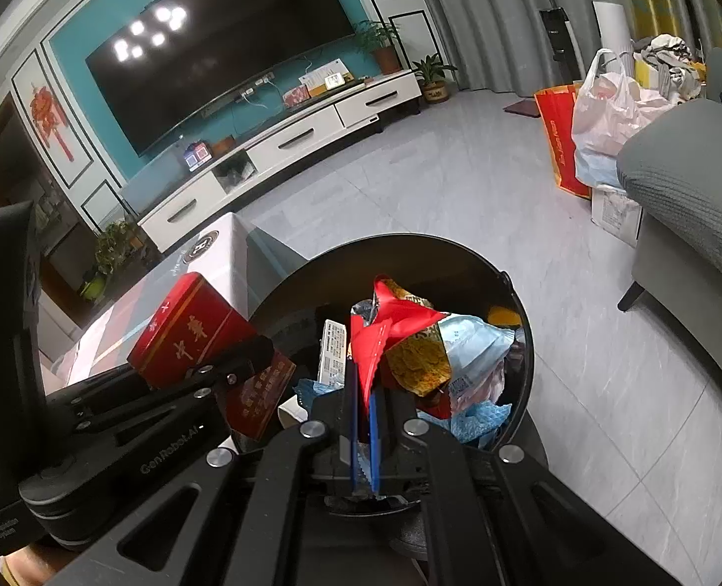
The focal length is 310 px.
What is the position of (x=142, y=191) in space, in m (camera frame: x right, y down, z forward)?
(-1.412, -0.647, 1.524)

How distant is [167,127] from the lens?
1.490m

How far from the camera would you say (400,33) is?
5.417ft

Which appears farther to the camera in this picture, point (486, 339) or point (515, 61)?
point (515, 61)

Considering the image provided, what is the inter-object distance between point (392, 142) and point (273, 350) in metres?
1.738

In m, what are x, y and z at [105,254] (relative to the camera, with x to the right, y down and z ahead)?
(-1.802, -0.271, 1.585)

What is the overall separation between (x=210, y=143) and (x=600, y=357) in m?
2.231

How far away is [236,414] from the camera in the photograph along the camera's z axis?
0.474 ft

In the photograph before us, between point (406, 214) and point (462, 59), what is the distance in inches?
71.65

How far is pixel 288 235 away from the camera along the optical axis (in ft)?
4.294

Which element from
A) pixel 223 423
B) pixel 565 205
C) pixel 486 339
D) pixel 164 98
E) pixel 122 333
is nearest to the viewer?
pixel 223 423

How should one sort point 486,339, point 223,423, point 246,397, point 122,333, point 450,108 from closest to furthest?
point 223,423, point 246,397, point 486,339, point 122,333, point 450,108

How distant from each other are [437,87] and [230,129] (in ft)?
4.975

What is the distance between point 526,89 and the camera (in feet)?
4.938

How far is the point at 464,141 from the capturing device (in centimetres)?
133.7

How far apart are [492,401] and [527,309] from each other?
0.515 meters

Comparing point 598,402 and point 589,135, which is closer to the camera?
point 598,402

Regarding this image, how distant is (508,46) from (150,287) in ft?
7.547

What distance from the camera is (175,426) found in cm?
7.2

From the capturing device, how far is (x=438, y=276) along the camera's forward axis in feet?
0.846

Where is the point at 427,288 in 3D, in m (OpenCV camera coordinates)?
(0.060, -0.004, 0.273)

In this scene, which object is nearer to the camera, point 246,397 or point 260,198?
point 246,397

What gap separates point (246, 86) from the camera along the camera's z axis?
157.1 cm
